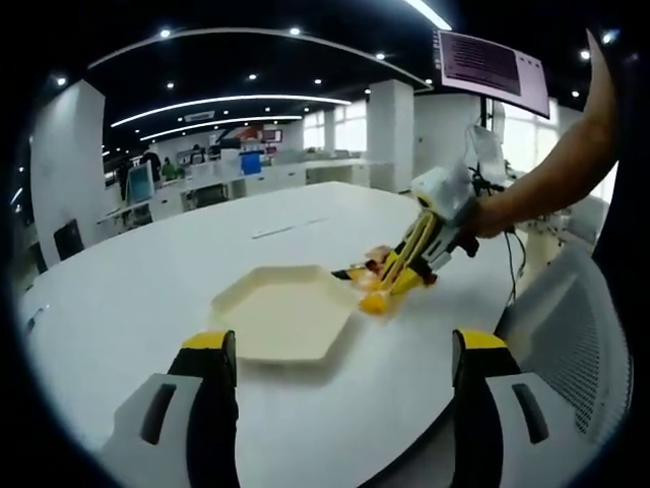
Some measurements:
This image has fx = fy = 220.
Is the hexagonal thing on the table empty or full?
It's empty.
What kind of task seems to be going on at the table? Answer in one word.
Grasping
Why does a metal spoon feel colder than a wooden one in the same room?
Metal conducts heat away from your hand faster than wood does.
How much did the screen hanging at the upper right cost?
I can't tell its price from the photo.
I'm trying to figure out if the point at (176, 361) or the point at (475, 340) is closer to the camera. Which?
The point at (176, 361)
